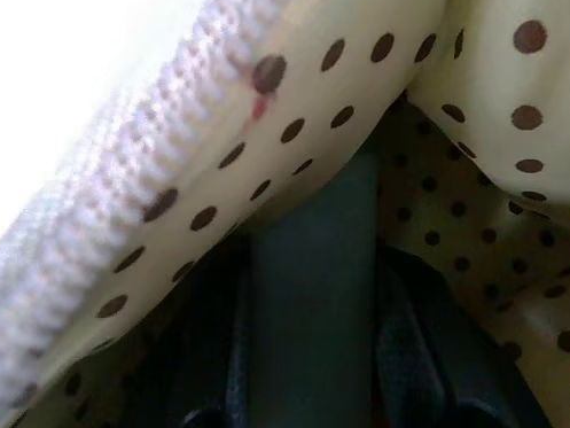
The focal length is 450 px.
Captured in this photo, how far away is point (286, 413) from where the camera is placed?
0.084 metres

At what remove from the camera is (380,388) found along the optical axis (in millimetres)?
87

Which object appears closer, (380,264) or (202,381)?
(202,381)

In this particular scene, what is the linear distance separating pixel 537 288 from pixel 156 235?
2.92 inches

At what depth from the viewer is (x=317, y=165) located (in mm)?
73

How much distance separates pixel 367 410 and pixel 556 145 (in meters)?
0.057

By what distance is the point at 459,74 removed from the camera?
0.068 metres

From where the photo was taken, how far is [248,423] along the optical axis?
0.081m

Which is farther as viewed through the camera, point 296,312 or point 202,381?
point 296,312

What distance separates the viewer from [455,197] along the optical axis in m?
0.098

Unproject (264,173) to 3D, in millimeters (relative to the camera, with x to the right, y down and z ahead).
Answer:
(-3, -5, 61)

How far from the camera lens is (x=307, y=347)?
8.4cm

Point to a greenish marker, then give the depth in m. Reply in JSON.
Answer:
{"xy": [311, 331], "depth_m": 0.084}

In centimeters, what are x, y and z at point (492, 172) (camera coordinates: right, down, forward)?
(3.7, -0.7, 7.9)

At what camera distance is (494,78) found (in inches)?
2.54

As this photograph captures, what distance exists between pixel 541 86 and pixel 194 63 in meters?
0.047

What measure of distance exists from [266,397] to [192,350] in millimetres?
28
